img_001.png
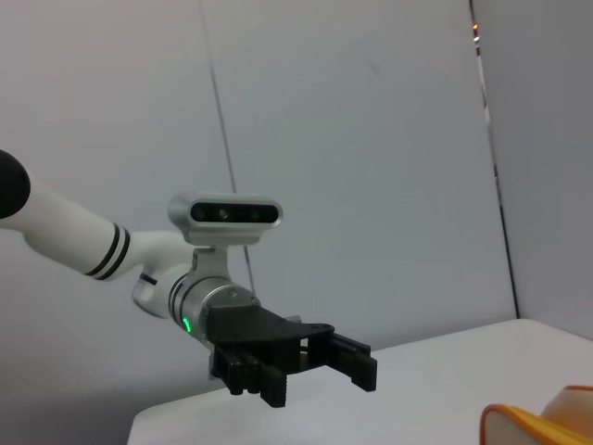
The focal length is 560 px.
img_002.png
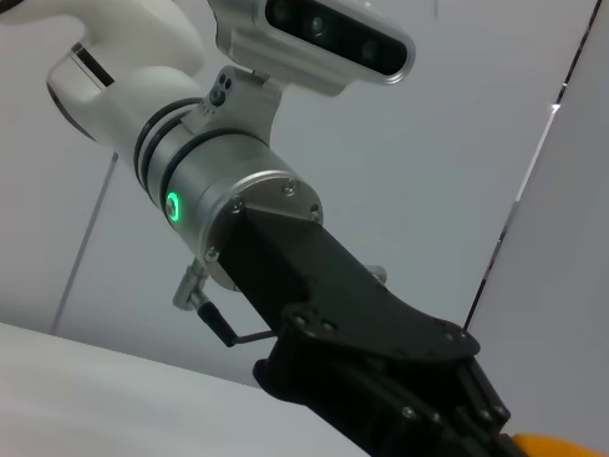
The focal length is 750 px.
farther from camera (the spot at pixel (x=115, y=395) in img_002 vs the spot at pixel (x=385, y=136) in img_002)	The spot at pixel (x=385, y=136) in img_002
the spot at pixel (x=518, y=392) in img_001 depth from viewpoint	63.6 cm
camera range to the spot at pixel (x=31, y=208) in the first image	46.0 cm
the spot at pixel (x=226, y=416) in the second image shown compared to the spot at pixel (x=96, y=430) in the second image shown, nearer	The spot at pixel (x=96, y=430) in the second image shown
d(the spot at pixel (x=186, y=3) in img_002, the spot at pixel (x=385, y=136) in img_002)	23.1 cm
